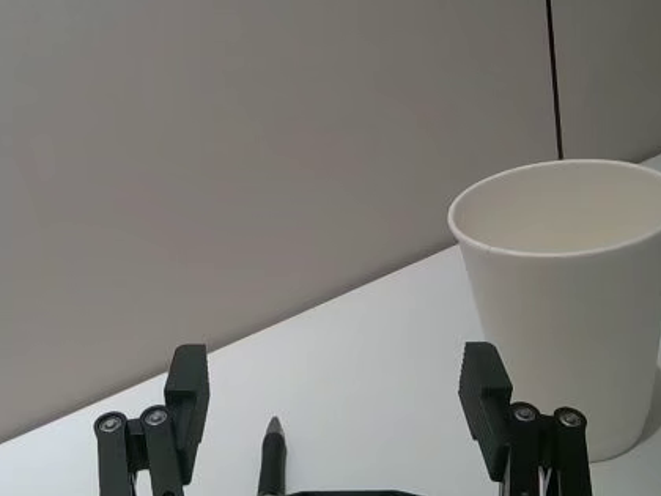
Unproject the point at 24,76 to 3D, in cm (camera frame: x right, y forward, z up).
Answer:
(-16.3, 32.2, 9.2)

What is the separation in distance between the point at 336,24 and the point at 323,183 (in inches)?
4.02

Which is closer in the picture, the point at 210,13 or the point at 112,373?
the point at 210,13

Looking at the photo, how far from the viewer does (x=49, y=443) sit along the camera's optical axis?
371mm

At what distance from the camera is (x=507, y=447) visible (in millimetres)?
147

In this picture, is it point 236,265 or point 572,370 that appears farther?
point 236,265

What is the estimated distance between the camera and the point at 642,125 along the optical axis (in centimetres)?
52.2

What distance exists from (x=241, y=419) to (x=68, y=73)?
0.215 m

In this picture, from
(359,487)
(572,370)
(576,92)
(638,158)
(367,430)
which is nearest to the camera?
(572,370)

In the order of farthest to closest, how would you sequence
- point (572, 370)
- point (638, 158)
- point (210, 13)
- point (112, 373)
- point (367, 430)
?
point (638, 158) > point (112, 373) > point (210, 13) > point (367, 430) > point (572, 370)

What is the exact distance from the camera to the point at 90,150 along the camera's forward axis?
1.144 ft

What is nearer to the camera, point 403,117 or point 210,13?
point 210,13

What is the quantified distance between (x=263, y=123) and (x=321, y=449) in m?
0.197

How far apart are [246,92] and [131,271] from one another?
13.2 centimetres

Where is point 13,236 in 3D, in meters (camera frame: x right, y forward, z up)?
(-0.181, 0.347, 0.006)

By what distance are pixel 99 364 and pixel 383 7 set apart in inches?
11.51

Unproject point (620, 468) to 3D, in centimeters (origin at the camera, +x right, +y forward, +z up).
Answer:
(12.4, 26.8, -9.4)

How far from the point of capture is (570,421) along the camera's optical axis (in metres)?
0.149

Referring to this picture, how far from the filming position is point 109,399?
0.399 meters

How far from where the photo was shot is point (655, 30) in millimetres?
492

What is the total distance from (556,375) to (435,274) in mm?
195

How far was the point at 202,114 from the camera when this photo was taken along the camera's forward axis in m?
0.368

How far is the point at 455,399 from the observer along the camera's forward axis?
0.330 m
